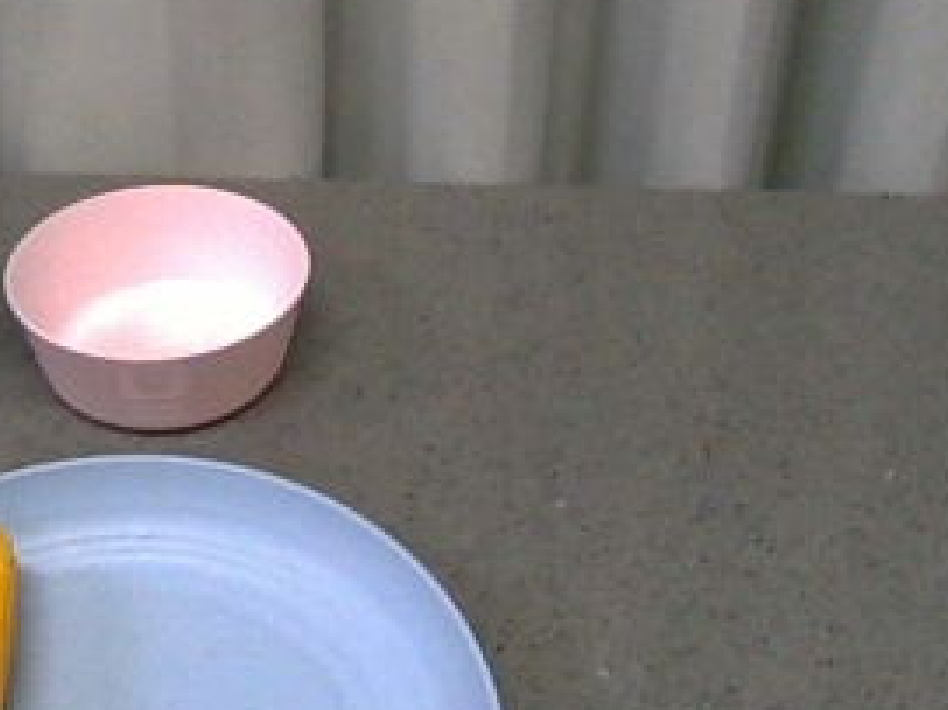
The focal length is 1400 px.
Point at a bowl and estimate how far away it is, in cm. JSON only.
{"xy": [155, 292], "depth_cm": 59.5}
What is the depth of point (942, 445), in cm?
51.6
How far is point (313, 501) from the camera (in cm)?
45.4
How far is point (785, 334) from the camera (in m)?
0.577
